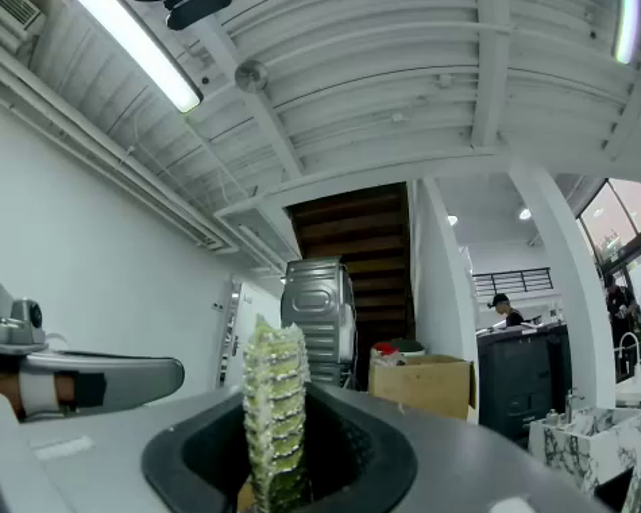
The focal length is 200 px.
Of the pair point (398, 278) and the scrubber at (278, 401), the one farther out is point (398, 278).
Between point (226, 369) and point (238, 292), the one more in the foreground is point (226, 369).
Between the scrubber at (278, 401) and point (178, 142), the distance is 236 cm.
